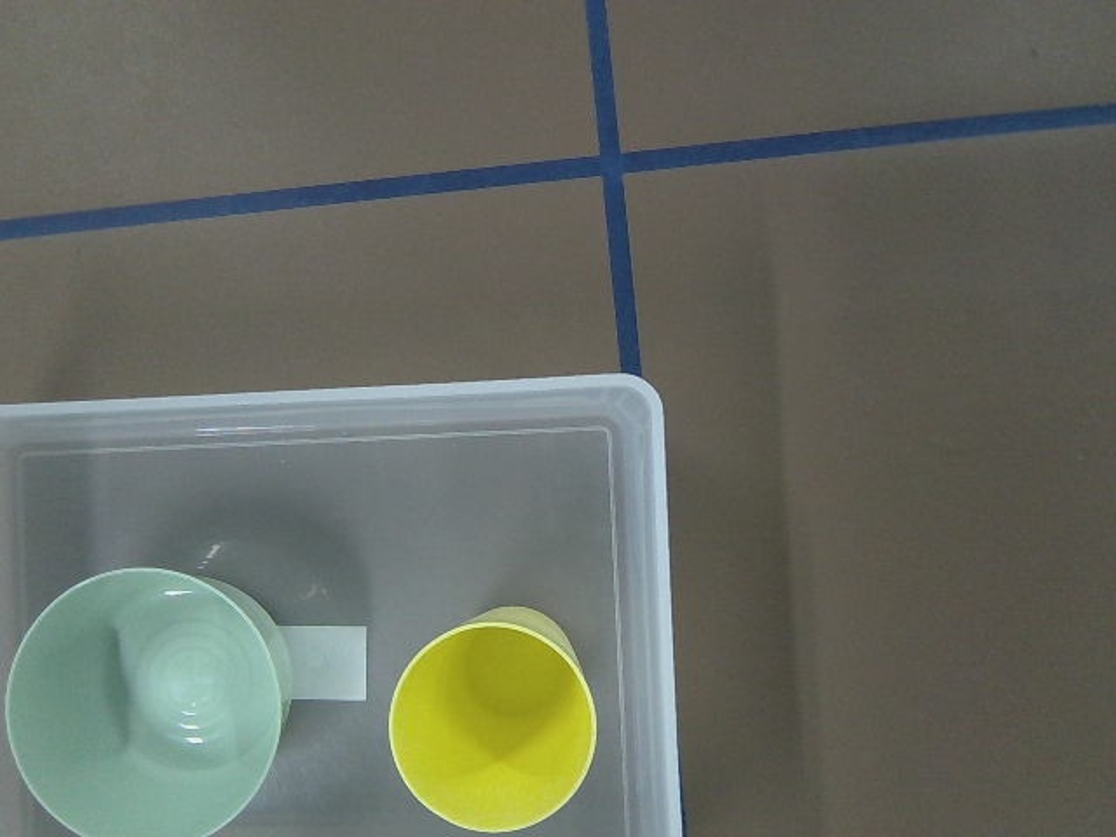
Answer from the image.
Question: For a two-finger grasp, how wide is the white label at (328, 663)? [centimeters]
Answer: 3.6 cm

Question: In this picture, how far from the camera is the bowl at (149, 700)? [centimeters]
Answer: 37.8 cm

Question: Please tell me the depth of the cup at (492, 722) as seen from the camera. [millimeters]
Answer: 365 mm

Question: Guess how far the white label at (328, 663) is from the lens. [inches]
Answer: 15.1 in

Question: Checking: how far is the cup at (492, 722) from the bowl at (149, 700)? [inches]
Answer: 6.4 in

